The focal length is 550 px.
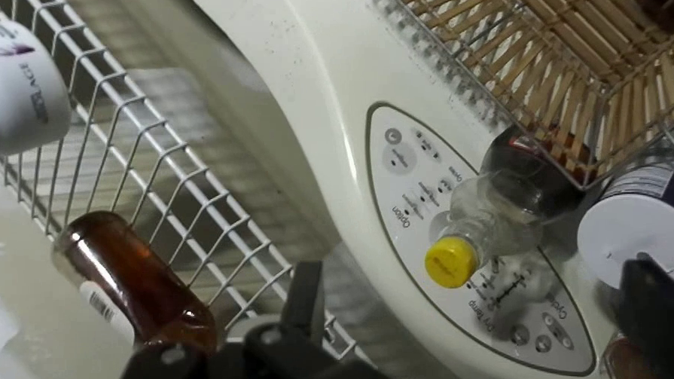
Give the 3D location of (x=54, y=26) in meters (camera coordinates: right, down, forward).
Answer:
(-0.216, -0.124, 0.444)

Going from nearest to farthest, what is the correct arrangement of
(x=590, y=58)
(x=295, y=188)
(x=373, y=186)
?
(x=590, y=58)
(x=373, y=186)
(x=295, y=188)

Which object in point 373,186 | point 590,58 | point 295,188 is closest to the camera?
point 590,58

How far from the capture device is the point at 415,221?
0.56 metres

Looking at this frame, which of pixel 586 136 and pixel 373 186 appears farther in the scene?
pixel 373 186

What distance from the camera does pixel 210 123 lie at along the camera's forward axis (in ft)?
2.89

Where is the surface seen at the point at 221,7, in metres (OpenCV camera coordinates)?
(-0.134, -0.212, 0.664)

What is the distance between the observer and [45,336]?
616mm

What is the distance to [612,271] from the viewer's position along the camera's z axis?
421 mm

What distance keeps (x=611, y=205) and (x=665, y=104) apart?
0.314 ft

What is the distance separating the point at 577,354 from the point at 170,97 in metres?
0.68

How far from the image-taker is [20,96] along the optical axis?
0.43 meters

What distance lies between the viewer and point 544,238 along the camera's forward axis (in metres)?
0.57

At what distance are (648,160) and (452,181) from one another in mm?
191

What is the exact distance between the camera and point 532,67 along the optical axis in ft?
1.64

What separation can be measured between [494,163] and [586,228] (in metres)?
0.11

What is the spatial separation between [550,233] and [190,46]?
65.3 centimetres

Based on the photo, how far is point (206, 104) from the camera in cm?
89.4

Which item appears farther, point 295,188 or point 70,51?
point 295,188

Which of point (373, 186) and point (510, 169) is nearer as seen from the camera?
point (510, 169)

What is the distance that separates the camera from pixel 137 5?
0.94 metres

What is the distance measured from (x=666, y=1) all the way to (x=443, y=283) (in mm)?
291

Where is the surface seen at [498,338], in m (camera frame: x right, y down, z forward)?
(0.162, 0.150, 0.540)
